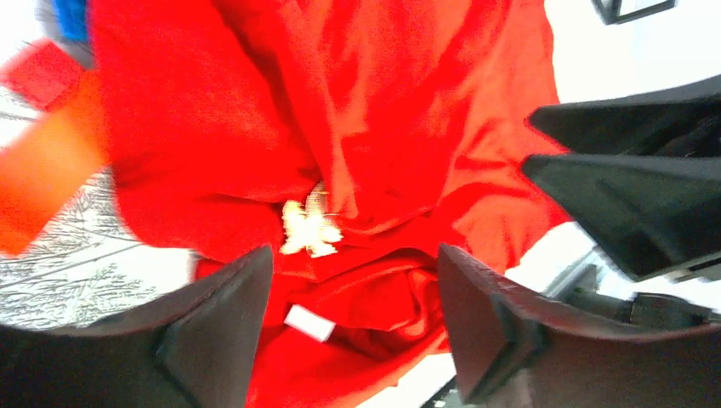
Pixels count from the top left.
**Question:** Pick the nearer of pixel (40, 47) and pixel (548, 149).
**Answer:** Pixel (40, 47).

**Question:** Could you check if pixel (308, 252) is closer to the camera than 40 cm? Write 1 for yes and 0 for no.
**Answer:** 1

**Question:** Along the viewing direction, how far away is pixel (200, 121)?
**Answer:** 15.9 cm.

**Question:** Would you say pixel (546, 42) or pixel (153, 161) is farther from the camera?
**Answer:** Pixel (546, 42).

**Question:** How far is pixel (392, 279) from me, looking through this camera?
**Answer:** 21.9 cm.

